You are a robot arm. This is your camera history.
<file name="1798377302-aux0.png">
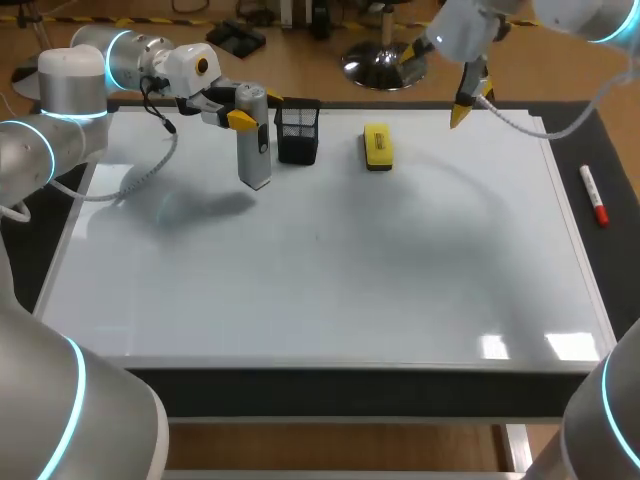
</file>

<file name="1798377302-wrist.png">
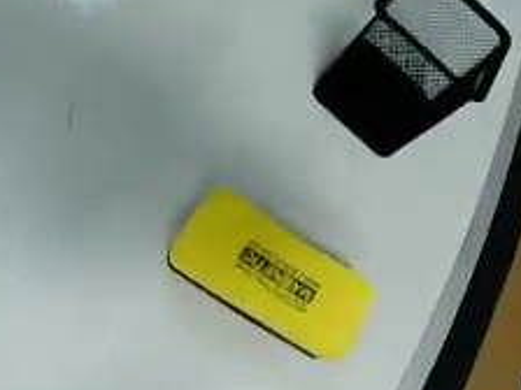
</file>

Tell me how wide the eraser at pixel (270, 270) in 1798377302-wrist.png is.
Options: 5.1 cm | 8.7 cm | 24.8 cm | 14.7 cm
5.1 cm
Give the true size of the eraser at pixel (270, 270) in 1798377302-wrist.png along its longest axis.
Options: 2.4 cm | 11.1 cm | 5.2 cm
11.1 cm
